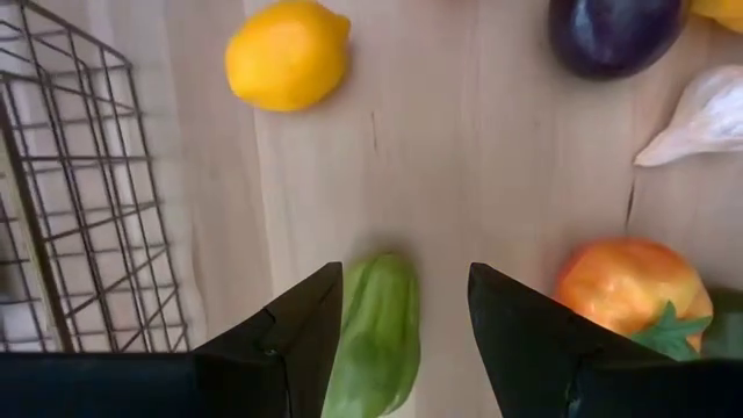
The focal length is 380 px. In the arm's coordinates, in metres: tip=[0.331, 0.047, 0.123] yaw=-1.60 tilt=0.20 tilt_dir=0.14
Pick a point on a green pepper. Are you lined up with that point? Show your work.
Green pepper: pixel (377, 354)
Spot straight below the gripper: (398, 210)
Error right in the picture ≈ -0.012 m
Error up in the picture ≈ -0.074 m
Picture right, in the arm's axes = (cos(yaw), sin(yaw)) = (cos(-1.60), sin(-1.60)) = (-0.029, -1.000)
Picture up, in the arm's axes = (-sin(yaw), cos(yaw)) = (1.000, -0.029)
Move = error right × picture right + error up × picture up = -0.012 × (-0.029, -1.000) + (-0.074) × (1.000, -0.029) = (-0.074, 0.014) m
New position = tip + move = (0.331, 0.047) + (-0.074, 0.014) = (0.257, 0.061) m
Length of the move = √((-0.074)² + 0.014²) = 0.075 m
Lined up (within 0.02 m)? 0.075 ≥ 0.02, so no
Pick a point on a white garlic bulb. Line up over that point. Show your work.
White garlic bulb: pixel (705, 128)
Spot straight below the gripper: (398, 210)
Error right in the picture ≈ 0.169 m
Error up in the picture ≈ 0.049 m
Picture right, in the arm's axes = (cos(yaw), sin(yaw)) = (cos(-1.60), sin(-1.60)) = (-0.029, -1.000)
Picture up, in the arm's axes = (-sin(yaw), cos(yaw)) = (1.000, -0.029)
Move = error right × picture right + error up × picture up = 0.169 × (-0.029, -1.000) + 0.049 × (1.000, -0.029) = (0.044, -0.170) m
New position = tip + move = (0.331, 0.047) + (0.044, -0.170) = (0.375, -0.123) m
Length of the move = √(0.044² + (-0.170)²) = 0.176 m
Lined up before moving (within 0.02 m)? 0.176 ≥ 0.02, so no
